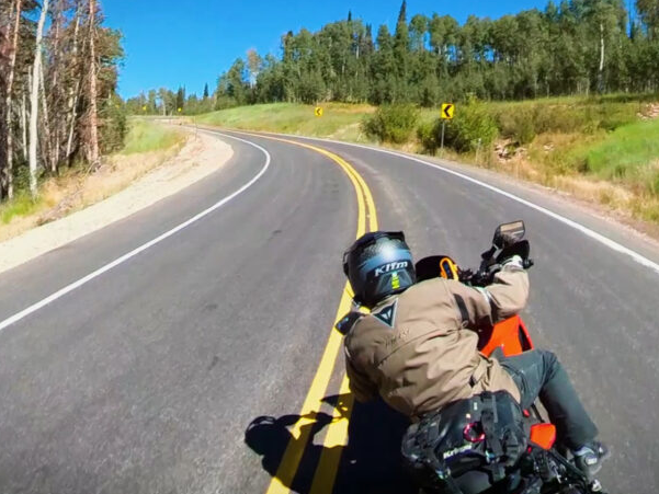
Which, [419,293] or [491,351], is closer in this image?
[419,293]

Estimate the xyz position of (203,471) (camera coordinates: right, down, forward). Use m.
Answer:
(-0.73, 1.33, 3.19)

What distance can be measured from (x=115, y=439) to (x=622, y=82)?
69.3 m

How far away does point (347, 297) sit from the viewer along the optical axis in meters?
6.08

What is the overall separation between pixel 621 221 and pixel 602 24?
6175 centimetres

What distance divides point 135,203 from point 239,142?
92.1 ft

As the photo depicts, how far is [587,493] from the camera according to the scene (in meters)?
2.23

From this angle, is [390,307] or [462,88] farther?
[462,88]

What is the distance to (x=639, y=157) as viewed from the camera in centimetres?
2237

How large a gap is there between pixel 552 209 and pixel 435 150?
19.9 metres

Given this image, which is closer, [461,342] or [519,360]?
[461,342]

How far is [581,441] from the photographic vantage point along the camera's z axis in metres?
2.70

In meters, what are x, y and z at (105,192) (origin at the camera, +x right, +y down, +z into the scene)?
(-7.72, -1.94, 18.60)

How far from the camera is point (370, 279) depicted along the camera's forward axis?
2509 millimetres

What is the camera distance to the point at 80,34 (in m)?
33.6

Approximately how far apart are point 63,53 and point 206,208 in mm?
28644

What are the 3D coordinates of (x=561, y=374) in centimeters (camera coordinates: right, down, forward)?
(129, 70, 279)

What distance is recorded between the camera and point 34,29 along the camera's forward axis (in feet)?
96.1

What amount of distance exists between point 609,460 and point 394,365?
1.80 meters

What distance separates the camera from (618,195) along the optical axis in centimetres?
1304

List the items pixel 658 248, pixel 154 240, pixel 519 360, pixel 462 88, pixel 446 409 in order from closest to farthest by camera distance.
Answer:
1. pixel 446 409
2. pixel 519 360
3. pixel 658 248
4. pixel 154 240
5. pixel 462 88

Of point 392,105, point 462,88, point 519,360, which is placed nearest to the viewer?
point 519,360

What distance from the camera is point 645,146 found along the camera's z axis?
25.1m
